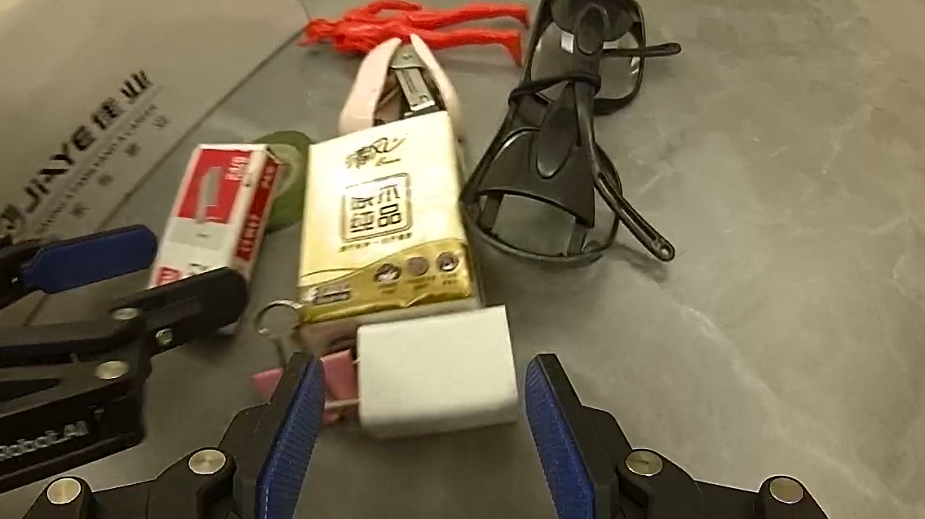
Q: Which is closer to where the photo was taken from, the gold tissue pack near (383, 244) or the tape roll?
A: The gold tissue pack is nearer.
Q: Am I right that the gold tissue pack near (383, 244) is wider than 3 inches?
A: No
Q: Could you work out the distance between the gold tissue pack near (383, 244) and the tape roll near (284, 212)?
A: About 2.6 inches apart.
